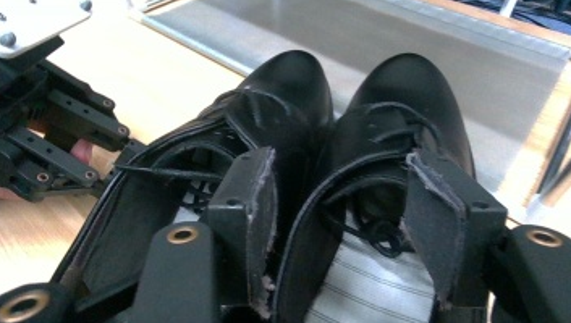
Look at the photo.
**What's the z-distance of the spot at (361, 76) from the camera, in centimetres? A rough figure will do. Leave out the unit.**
36

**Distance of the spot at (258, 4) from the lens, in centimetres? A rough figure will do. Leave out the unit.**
47

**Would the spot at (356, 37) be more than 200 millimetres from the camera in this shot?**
Yes.

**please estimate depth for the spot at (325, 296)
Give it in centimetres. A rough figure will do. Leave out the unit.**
21

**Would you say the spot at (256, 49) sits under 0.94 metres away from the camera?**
Yes.

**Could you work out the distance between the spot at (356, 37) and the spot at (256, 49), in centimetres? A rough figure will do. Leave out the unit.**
12

